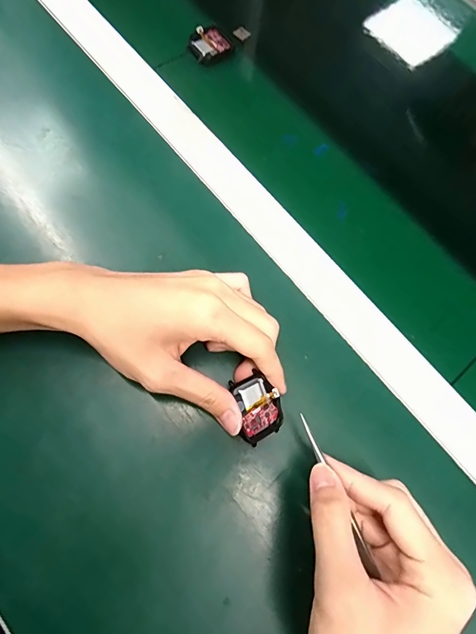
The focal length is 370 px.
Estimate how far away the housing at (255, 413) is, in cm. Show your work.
Endpoints: (252, 370), (268, 436)
Physical size ≈ 4.9 cm
Size in pixels = √((268 - 252)² + (436 - 370)²) = 68 px
Distance from the camera = focal length · physical size / size in pixels = 370 · 4.9 / 68 = 26.7 cm
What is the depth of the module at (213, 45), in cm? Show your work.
Endpoints: (195, 27), (221, 60)
Physical size ≈ 4.3 cm
Size in pixels = √((221 - 195)² + (60 - 27)²) = 42 px
Distance from the camera = focal length · physical size / size in pixels = 370 · 4.3 / 42 = 37.9 cm
